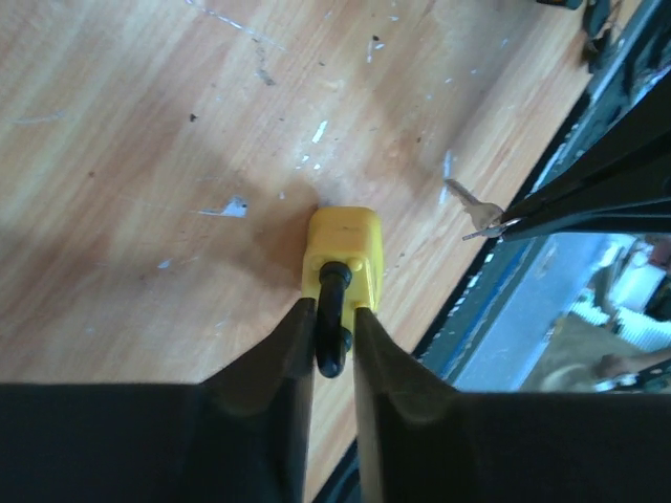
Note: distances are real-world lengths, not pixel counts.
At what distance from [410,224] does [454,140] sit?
0.05 m

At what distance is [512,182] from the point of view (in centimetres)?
32.2

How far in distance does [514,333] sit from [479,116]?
387 mm

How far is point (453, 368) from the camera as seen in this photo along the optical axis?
424 mm

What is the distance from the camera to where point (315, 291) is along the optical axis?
15.6cm

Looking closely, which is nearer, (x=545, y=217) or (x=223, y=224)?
(x=223, y=224)

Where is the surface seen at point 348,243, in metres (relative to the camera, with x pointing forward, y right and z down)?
(0.152, 0.004, -0.003)

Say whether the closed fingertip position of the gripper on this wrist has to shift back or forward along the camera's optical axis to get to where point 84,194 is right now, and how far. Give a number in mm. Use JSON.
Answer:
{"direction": "back", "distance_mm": 36}

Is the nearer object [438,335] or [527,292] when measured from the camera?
[438,335]

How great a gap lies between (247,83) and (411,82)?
8.2 cm

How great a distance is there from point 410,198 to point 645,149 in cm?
10.1

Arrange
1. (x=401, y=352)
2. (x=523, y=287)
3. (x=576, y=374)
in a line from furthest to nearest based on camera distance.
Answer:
(x=576, y=374)
(x=523, y=287)
(x=401, y=352)

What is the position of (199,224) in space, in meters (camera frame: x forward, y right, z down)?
(0.144, -0.043, -0.008)

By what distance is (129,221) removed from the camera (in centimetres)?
12.5

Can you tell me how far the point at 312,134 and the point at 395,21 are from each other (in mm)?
52

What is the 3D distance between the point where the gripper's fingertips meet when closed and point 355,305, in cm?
1.1

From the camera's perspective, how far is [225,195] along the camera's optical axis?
14.6 centimetres

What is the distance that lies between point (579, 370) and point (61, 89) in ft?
3.85

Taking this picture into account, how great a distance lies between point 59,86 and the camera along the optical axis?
0.10 metres

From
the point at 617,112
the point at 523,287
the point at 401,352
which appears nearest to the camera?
the point at 401,352

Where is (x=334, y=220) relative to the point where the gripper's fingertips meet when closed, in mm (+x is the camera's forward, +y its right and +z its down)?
(15, 1, -31)

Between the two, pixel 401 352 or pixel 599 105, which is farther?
pixel 599 105

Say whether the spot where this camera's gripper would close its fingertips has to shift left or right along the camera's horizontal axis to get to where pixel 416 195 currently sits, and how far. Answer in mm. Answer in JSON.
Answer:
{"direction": "right", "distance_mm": 42}

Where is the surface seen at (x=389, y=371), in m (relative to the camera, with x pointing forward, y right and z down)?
(0.088, 0.011, 0.023)

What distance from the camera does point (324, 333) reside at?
0.13 m

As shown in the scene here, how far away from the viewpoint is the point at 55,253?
11.5 cm

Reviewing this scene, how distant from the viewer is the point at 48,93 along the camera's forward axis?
9.8cm
